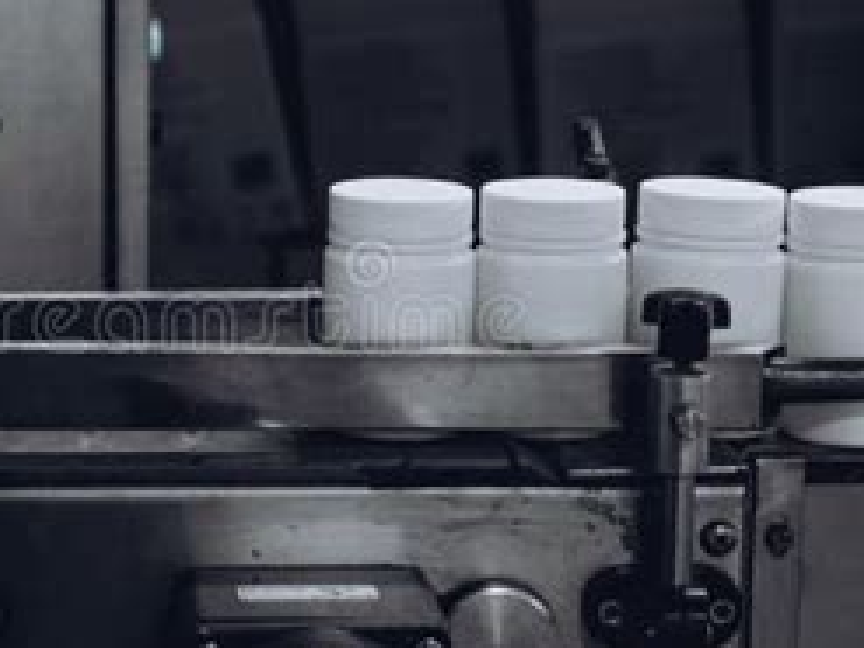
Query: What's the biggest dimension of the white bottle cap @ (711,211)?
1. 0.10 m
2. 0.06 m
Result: 2.
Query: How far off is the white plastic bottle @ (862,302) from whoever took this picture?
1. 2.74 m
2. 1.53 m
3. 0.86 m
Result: 2.
